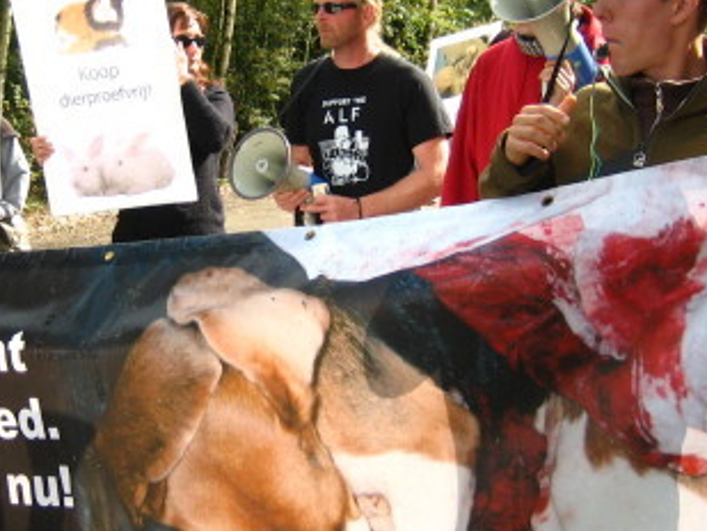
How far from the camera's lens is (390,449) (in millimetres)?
2746

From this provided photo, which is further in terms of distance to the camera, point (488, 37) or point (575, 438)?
point (488, 37)

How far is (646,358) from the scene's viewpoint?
2.55 metres

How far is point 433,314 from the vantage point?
2.73m

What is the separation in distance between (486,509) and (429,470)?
0.47 feet

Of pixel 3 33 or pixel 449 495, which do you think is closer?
pixel 449 495

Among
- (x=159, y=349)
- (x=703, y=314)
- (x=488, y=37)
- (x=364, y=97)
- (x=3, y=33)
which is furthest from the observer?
(x=3, y=33)

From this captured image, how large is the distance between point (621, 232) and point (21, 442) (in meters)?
1.52

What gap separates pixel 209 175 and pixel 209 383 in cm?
276

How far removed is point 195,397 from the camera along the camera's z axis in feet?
9.70

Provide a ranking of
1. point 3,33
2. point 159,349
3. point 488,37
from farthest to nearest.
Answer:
point 3,33
point 488,37
point 159,349

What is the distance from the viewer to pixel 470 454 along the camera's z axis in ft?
8.77

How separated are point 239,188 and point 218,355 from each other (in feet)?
5.23

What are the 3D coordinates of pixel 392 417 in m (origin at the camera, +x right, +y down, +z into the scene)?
(0.08, 0.31, 2.75)

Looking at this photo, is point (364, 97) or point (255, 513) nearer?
point (255, 513)

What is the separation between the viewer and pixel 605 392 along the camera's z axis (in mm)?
2569

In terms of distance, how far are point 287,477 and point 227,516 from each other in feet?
0.60

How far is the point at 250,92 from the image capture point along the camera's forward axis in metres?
27.6

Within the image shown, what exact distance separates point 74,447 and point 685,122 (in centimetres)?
156

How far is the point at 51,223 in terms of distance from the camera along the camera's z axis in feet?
57.6

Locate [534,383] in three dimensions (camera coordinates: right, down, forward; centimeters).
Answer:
(35, 23, 263)

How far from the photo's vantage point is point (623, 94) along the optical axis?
2.92m

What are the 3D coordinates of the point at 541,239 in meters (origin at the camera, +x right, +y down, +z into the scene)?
(0.37, -0.05, 2.68)
